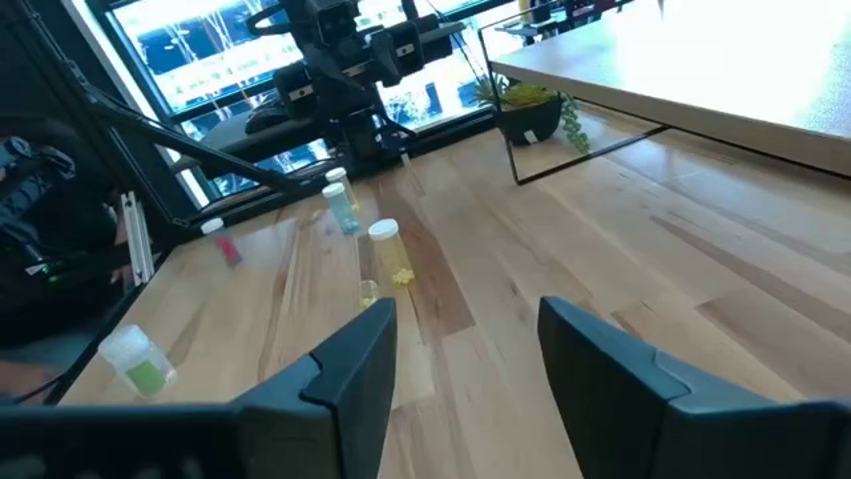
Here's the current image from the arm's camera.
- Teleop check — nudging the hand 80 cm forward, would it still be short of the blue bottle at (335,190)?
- no
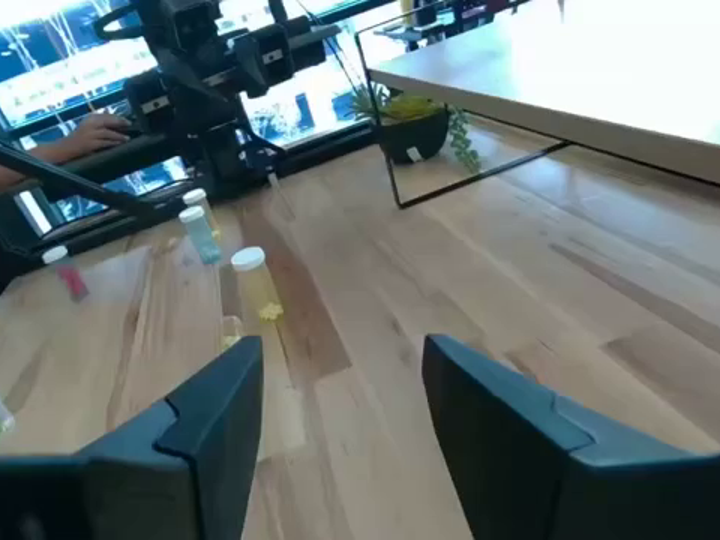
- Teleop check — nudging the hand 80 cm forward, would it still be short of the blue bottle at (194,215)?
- no
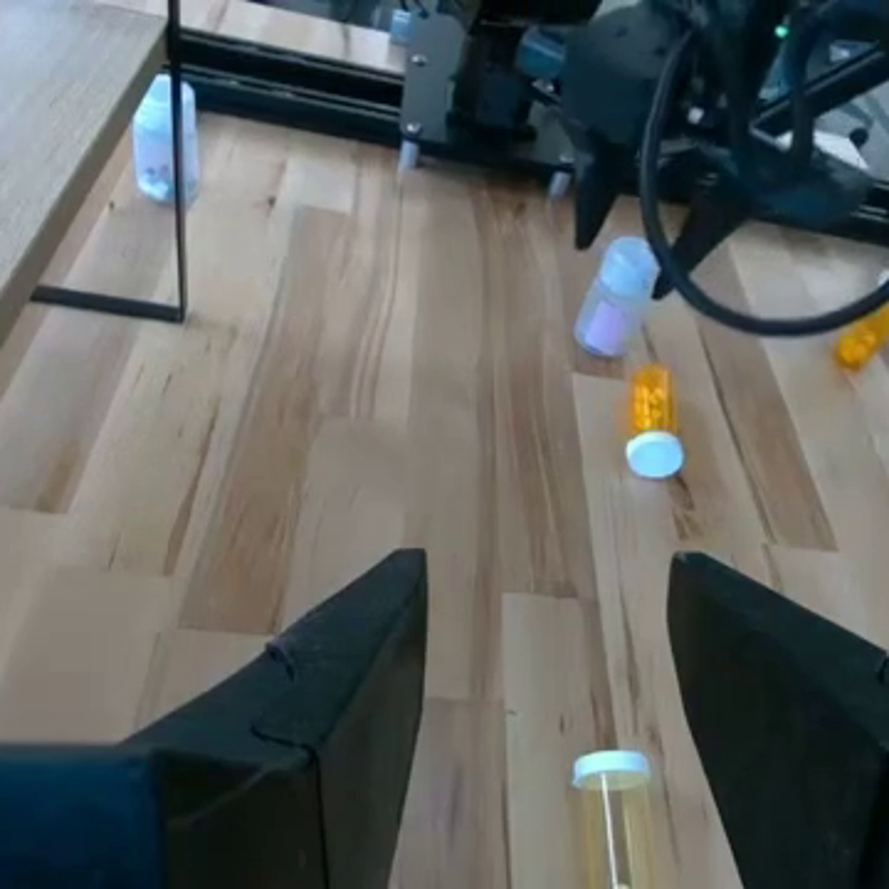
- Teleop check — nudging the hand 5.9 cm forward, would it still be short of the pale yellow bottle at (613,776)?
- yes
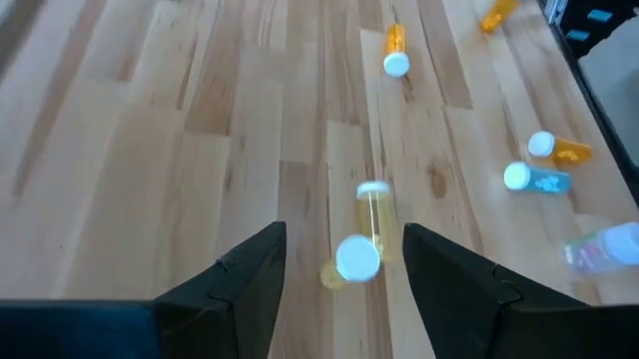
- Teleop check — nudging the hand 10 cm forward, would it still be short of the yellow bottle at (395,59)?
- yes
